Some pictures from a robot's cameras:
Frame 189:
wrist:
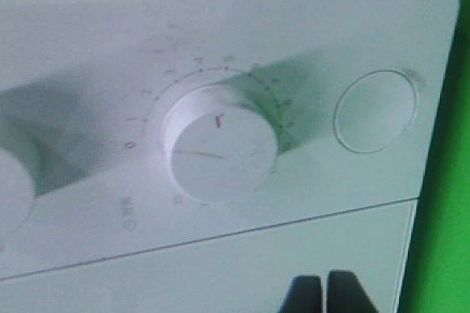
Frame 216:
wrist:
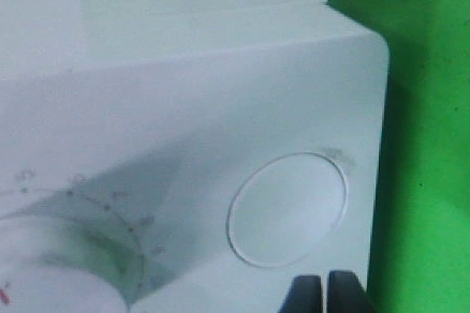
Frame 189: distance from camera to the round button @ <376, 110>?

20.4 centimeters

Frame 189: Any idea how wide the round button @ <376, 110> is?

3.5 centimeters

